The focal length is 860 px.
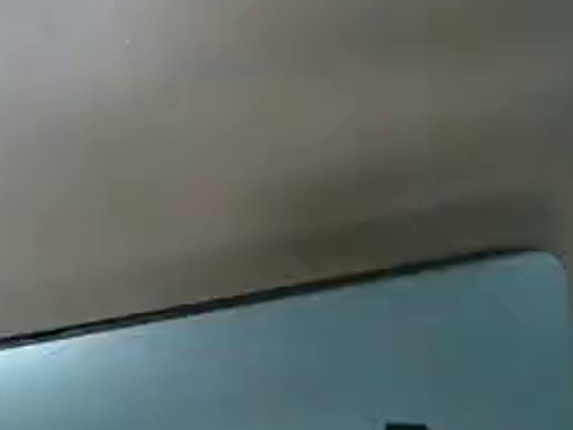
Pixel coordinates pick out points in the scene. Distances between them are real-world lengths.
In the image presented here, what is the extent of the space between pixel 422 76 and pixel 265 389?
107 mm

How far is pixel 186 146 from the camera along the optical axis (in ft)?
0.858

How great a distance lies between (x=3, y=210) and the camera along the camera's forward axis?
26.3 centimetres

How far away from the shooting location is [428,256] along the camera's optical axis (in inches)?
10.75

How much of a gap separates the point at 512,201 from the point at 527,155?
0.015 meters

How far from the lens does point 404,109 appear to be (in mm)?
262

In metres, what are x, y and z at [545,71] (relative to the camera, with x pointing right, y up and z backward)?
(0.076, 0.043, -0.262)

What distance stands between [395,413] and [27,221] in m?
0.130

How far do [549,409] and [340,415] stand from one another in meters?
0.064

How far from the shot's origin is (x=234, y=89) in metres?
0.258

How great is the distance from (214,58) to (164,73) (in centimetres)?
1.6

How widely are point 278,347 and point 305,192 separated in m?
0.048

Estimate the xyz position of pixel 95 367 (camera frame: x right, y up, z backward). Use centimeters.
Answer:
(-6.0, -4.8, -26.8)

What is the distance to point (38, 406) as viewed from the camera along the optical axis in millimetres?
271

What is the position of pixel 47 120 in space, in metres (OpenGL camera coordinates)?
(-0.074, 0.029, -0.258)

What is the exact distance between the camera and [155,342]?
26.7cm

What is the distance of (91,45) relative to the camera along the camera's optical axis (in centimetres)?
25.3

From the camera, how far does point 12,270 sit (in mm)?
268
